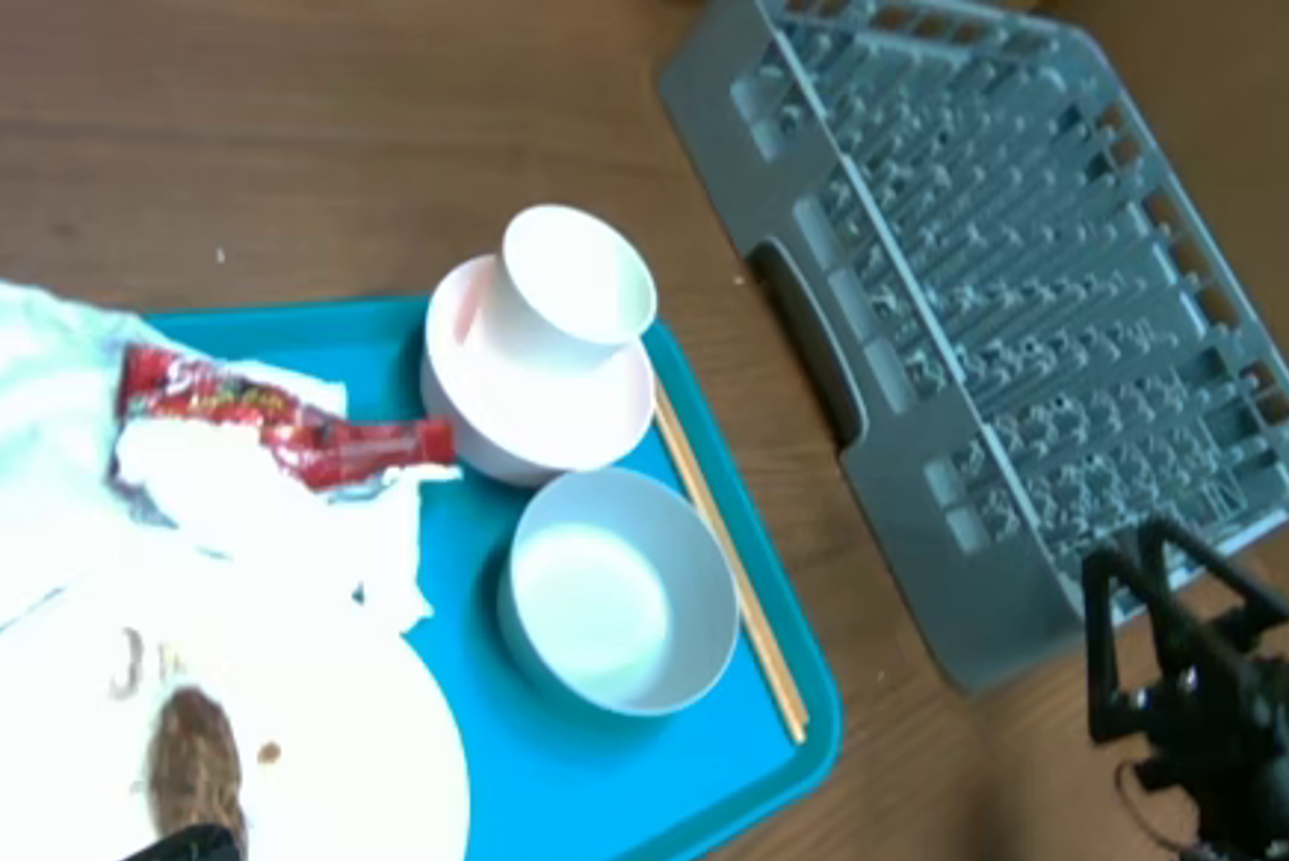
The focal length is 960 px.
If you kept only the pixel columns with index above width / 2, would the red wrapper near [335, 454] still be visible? no
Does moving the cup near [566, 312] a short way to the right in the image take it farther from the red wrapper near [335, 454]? yes
